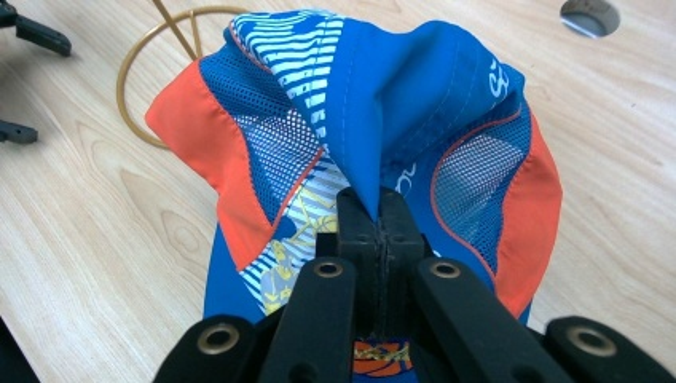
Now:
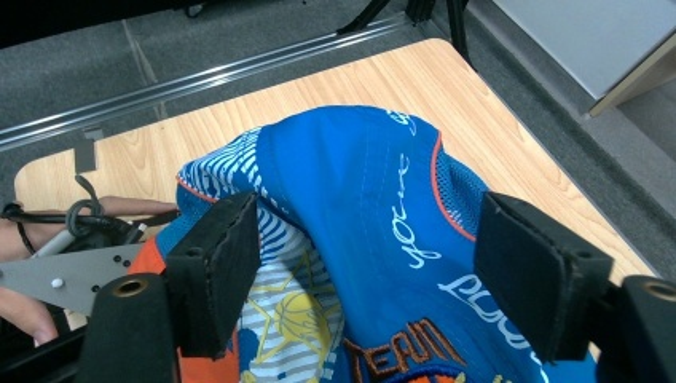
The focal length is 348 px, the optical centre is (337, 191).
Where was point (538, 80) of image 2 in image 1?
out of view
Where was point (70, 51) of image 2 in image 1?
out of view
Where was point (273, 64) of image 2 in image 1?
out of view
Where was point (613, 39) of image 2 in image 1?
out of view
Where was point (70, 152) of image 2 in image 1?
out of view
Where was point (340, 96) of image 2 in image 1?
out of view
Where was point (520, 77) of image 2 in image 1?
out of view
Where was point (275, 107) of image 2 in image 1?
out of view
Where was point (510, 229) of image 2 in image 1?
on the gripper
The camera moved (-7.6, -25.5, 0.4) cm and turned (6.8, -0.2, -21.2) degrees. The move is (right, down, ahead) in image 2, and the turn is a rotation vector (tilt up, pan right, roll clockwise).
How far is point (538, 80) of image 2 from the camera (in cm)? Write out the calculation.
Match in image 1: out of view, so can't triangulate
Estimated depth ≈ 138.7 cm
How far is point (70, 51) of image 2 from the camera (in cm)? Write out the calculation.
Match in image 1: out of view, so can't triangulate
Estimated depth ≈ 125.8 cm
